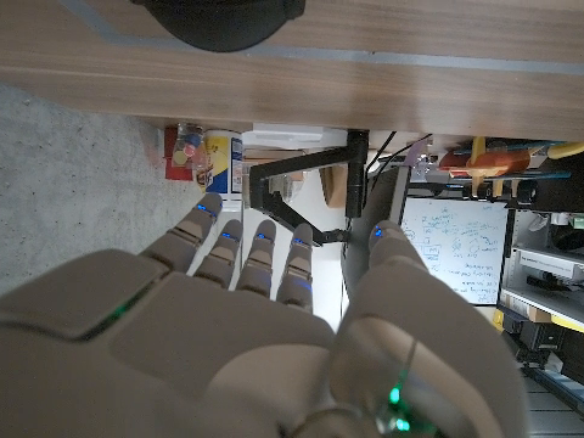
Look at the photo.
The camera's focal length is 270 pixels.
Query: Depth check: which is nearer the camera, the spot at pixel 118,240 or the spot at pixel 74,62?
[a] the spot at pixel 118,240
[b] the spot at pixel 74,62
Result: b
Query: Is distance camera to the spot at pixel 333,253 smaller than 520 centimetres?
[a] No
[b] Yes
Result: b
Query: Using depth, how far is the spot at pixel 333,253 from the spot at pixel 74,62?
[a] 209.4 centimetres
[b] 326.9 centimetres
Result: a
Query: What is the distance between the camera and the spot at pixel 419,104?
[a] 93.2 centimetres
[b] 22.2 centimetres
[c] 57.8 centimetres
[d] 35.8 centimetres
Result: d
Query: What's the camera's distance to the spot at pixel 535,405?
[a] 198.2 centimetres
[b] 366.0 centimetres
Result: a
